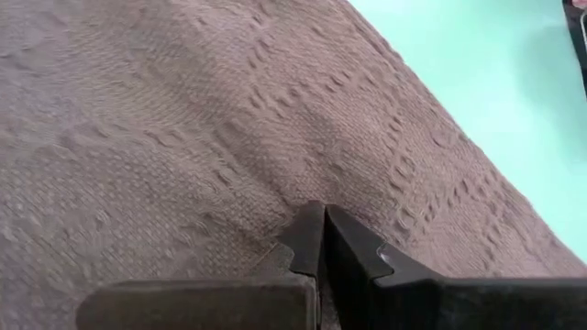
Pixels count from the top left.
1. Find out if the point at (231, 199) is farther than 250 millimetres from the camera
no
2. Find out if the point at (307, 191) is farther than 300 millimetres from the camera
no
3. Find out if the point at (353, 214) is farther than 300 millimetres from the camera
no
4. Find out if the point at (569, 145) is farther than 96 millimetres from the camera
yes
5. Find out if the point at (181, 47) is farther than 70 millimetres from the camera
yes
